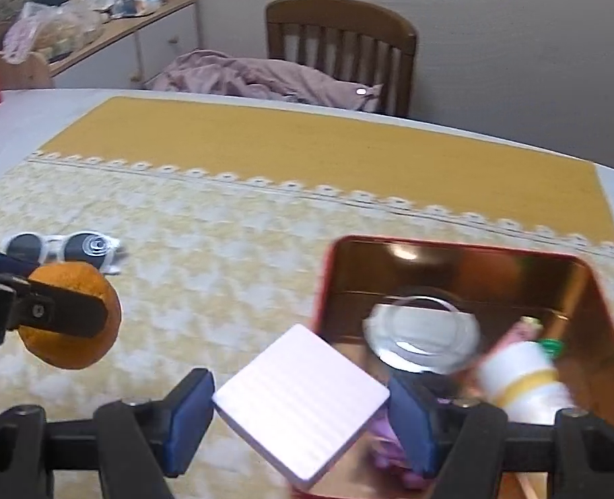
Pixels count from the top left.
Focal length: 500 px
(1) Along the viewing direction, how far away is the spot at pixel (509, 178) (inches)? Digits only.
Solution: 20
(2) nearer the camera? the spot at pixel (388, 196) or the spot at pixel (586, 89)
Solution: spot at pixel (388, 196)
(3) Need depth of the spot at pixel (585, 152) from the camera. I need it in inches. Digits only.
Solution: 47
